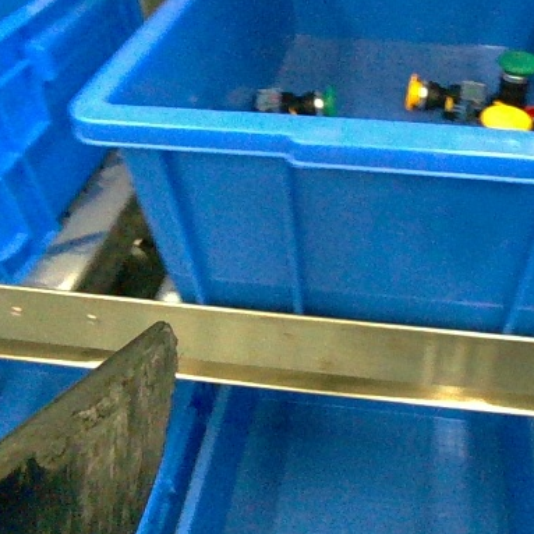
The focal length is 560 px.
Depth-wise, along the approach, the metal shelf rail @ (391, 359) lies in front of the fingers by 7.1 in.
